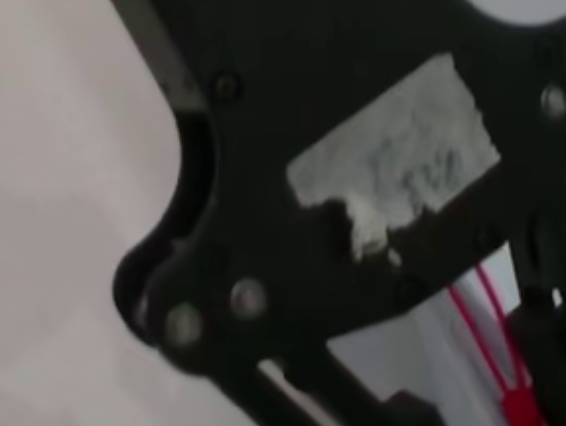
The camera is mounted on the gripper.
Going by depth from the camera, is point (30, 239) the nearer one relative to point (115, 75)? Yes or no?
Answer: Yes
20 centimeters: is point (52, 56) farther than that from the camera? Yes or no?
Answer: Yes
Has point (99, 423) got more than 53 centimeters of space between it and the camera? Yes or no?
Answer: No
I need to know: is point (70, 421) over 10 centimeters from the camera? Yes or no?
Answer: Yes
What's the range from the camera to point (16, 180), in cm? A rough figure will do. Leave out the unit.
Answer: 38
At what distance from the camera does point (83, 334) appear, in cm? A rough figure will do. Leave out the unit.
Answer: 35
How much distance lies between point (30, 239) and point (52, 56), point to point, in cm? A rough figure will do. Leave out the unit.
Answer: 8
